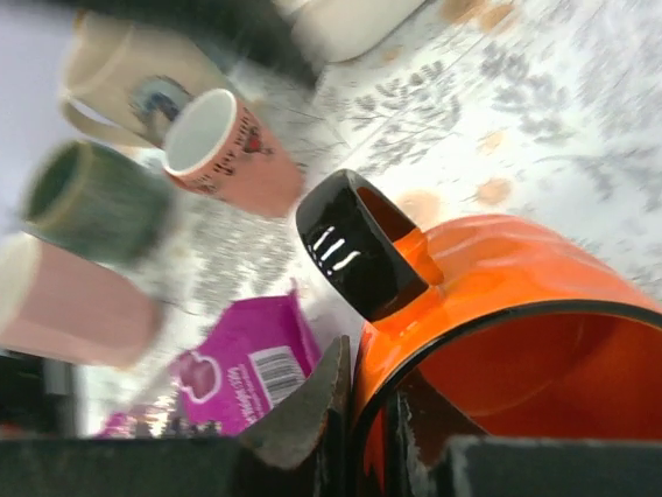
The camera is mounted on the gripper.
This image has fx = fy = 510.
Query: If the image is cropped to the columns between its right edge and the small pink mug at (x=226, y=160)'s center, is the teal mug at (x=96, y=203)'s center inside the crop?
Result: no
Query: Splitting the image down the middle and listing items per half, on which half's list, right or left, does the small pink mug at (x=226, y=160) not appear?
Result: right
